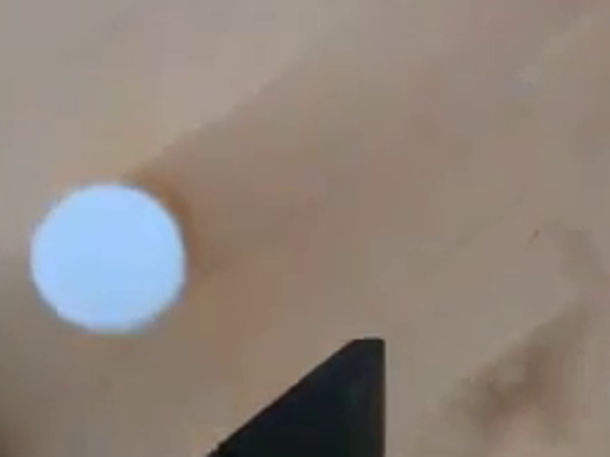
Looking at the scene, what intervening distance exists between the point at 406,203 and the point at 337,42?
67mm

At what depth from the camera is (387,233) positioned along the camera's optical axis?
0.346 metres

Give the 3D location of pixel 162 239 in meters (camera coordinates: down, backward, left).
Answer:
(0.003, -0.275, 0.042)

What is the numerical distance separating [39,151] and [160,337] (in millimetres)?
81

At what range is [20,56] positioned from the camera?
0.329m

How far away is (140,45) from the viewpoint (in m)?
0.331

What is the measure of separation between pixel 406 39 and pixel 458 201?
0.066 m

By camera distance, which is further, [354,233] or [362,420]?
[354,233]

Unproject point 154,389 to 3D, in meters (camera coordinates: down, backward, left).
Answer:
(0.062, -0.349, 0.056)

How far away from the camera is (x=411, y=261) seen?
34.9 cm

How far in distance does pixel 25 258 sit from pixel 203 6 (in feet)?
0.369

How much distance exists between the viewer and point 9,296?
0.340m

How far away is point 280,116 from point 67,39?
8.0 centimetres

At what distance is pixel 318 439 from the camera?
7.6cm

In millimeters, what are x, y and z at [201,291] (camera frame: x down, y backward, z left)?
(24, -345, 38)

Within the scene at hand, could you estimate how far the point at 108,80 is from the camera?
1.089 feet

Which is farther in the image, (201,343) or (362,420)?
(201,343)

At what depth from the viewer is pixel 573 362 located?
0.359 meters

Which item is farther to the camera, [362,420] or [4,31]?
[4,31]

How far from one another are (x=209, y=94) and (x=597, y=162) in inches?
6.12

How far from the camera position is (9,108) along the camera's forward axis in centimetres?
33.1
